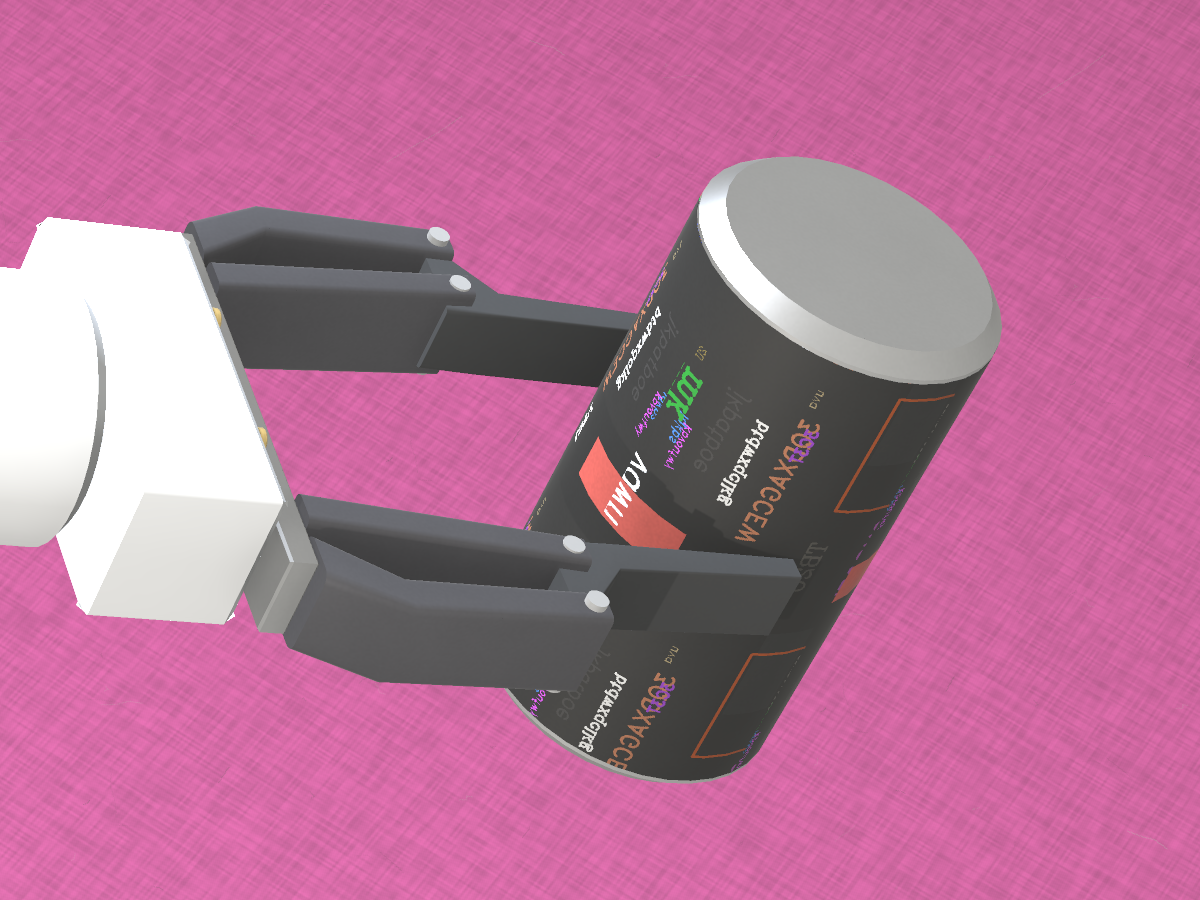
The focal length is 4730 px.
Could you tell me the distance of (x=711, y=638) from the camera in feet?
3.12

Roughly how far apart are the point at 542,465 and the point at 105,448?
1.44 metres

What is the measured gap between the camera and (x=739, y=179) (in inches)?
36.84

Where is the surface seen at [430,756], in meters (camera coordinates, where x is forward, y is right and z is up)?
(2.198, -0.079, -0.142)

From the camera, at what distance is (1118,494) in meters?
2.34

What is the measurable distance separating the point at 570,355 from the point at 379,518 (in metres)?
0.10

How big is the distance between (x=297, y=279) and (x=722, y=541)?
99 mm

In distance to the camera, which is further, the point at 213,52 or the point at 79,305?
the point at 213,52

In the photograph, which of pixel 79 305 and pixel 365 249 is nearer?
pixel 79 305

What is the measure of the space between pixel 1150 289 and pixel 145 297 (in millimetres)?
1561

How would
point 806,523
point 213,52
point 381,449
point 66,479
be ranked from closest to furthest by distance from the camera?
point 66,479 → point 806,523 → point 381,449 → point 213,52

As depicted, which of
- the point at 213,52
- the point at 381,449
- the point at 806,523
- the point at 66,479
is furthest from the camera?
the point at 213,52

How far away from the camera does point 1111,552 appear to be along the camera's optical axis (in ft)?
7.59

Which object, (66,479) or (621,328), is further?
(621,328)

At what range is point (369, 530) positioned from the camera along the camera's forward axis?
0.89m

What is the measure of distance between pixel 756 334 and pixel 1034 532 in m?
1.42

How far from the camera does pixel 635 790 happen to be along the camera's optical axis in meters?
2.20

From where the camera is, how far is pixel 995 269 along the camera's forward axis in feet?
7.93

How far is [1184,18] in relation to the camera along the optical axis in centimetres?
254.2

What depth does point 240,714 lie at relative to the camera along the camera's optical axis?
86.68 inches

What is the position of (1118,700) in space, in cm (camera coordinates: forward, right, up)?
(225.9, 24.8, -12.0)

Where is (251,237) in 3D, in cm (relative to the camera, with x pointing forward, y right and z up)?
(94.5, -7.0, 4.2)

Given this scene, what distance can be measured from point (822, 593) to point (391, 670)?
0.353ft
